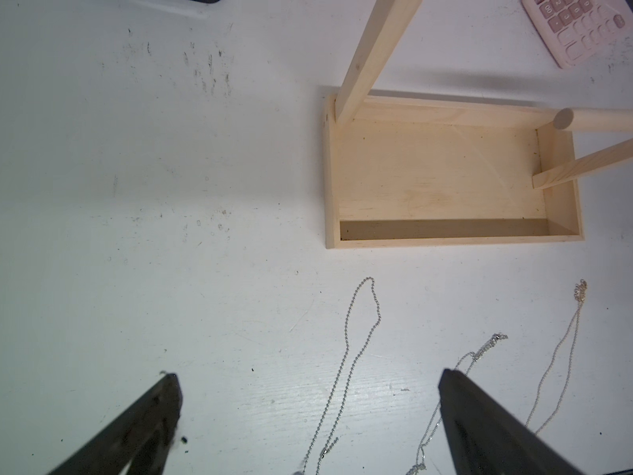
**Question:** Report the depth value at the spot at pixel column 283, row 249. Answer in millimetres. Just the number.
**Answer:** 287

**Question:** How far does the spot at pixel column 114, row 297 sit from the spot at pixel column 295, row 386? Answer in millimetres. Just the number.
**Answer:** 196

**Question:** Report the depth value at the spot at pixel column 490, row 424. Answer in millimetres. Just the number.
**Answer:** 72

**Question:** Pick the nearer of the spot at pixel column 114, row 297 and the spot at pixel column 421, row 139.
**Answer:** spot at pixel column 114, row 297

**Question:** From the viewpoint of this shot, is the spot at pixel column 541, row 187 under 180 mm away?
**Answer:** No.

**Question:** What's the camera's distance to the spot at pixel column 57, row 452? Answer in millimetres. Just the number.
**Answer:** 238

